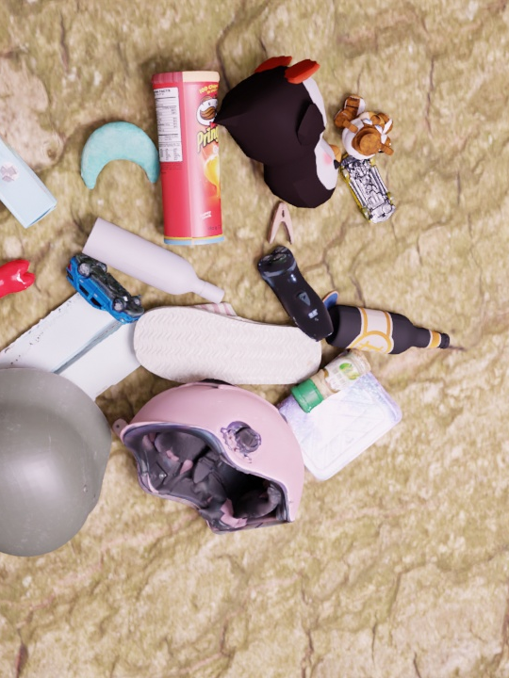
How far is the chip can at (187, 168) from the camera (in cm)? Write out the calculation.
Edges: (185, 71), (189, 245)
Physical size across the line of sight ≈ 22.6 cm
Size in pixels = √((189 - 185)² + (245 - 71)²) = 174 px
Focal length ≈ 860 px
Distance from the camera = focal length × physical size / size in pixels = 860 × 22.6 / 174 = 111.7 cm
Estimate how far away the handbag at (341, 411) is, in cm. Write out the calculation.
Edges: (303, 460), (392, 398)
Physical size across the line of sight ≈ 15.6 cm
Size in pixels = √((392 - 303)² + (460 - 398)²) = 108 px
Distance from the camera = focal length × physical size / size in pixels = 860 × 15.6 / 108 = 124.2 cm
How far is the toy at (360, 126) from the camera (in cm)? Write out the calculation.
Edges: (357, 95), (357, 158)
Physical size across the line of sight ≈ 8.3 cm
Size in pixels = 158 - 95 = 63 px
Distance from the camera = focal length × physical size / size in pixels = 860 × 8.3 / 63 = 113.3 cm
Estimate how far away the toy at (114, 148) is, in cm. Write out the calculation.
Edges: (80, 155), (158, 155)
Physical size across the line of sight ≈ 10.1 cm
Size in pixels = 158 - 80 = 78 px
Distance from the camera = focal length × physical size / size in pixels = 860 × 10.1 / 78 = 111.4 cm
